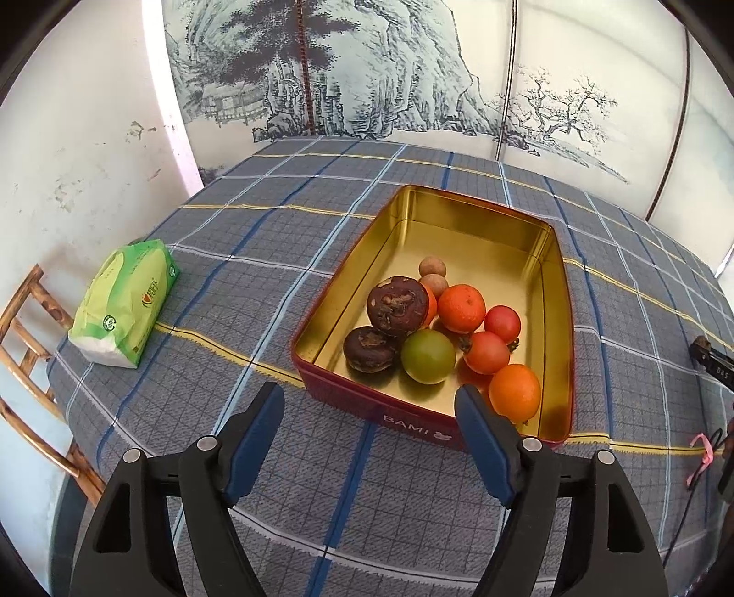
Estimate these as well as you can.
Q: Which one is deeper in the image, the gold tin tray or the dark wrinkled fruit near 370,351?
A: The gold tin tray
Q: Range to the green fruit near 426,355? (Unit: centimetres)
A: About 18 cm
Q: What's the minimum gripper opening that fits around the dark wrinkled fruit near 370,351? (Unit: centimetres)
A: About 4 cm
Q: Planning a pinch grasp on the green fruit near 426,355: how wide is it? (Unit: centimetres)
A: About 4 cm
